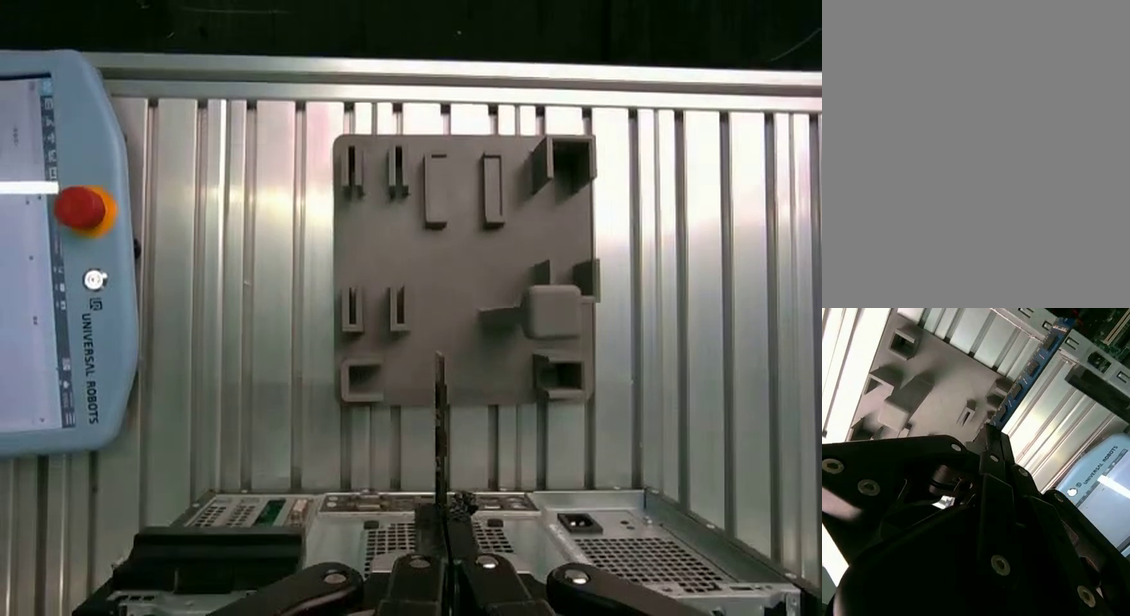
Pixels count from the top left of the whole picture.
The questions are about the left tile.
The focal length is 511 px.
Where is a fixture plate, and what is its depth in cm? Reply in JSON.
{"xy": [461, 270], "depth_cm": 40.7}
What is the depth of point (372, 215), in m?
0.406
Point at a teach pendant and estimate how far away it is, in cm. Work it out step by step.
Pixel: (51, 256)
Opposite edges: (69, 52), (69, 450)
Size in pixels = 450 - 52 = 398 px
Actual size ≈ 29.0 cm
Distance from the camera = focal length × actual size / size in pixels = 511 × 29.0 / 398 = 37.2 cm
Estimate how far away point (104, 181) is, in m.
0.366
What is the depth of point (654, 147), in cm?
42.5
